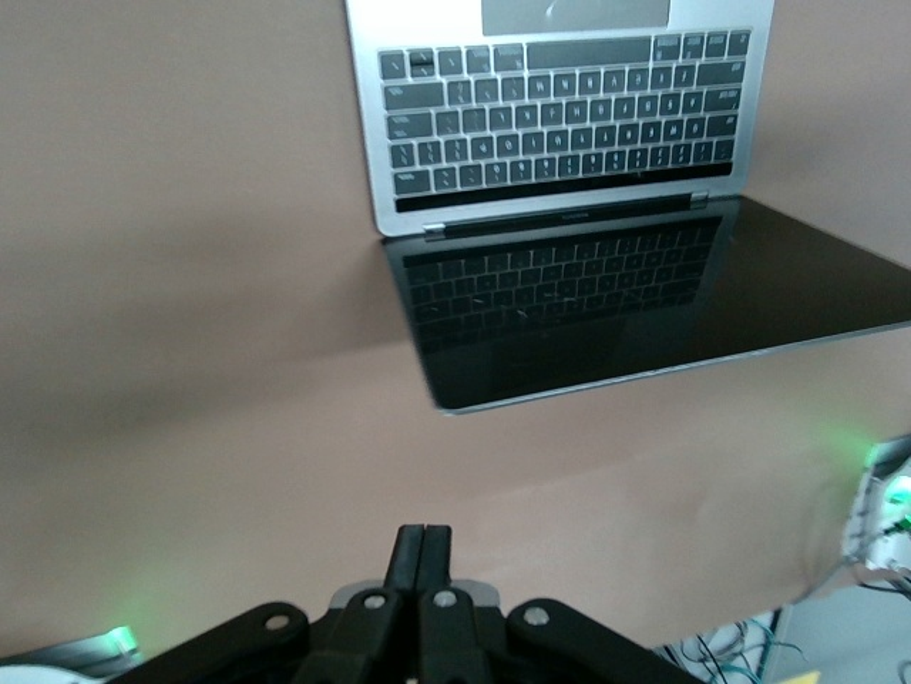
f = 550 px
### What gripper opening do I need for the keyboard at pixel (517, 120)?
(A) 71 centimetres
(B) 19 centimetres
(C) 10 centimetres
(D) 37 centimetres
C

